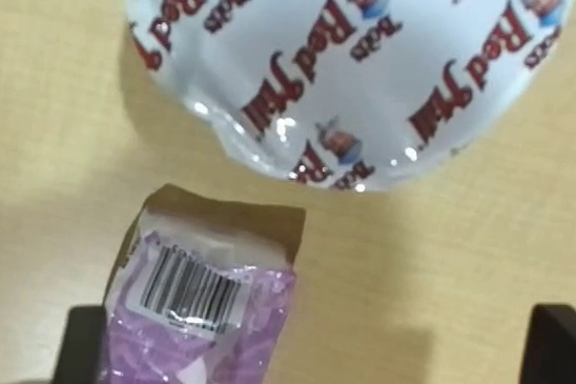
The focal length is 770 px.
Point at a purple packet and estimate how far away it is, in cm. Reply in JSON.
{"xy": [201, 282], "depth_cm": 27.0}
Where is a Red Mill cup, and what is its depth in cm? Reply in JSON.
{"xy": [346, 3], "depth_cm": 16.6}
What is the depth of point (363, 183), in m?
0.18
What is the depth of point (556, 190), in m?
0.27
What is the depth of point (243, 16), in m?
0.17
